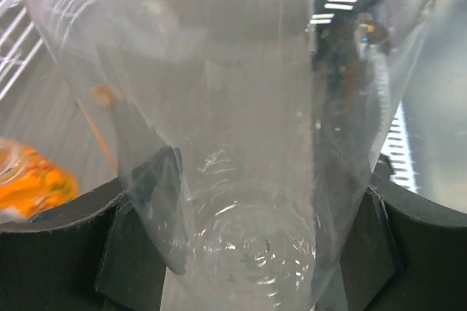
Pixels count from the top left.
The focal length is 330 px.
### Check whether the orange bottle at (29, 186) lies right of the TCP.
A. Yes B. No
B

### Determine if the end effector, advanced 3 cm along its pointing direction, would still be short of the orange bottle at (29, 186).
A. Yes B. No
A

